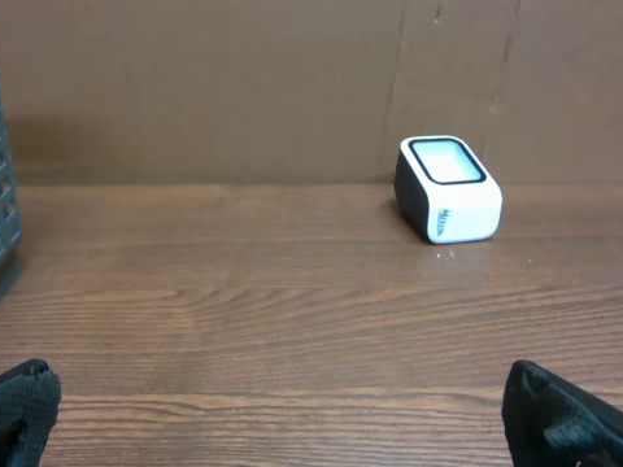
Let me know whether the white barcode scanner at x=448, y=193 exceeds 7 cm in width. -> Yes
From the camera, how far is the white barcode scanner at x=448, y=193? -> 45.7 cm
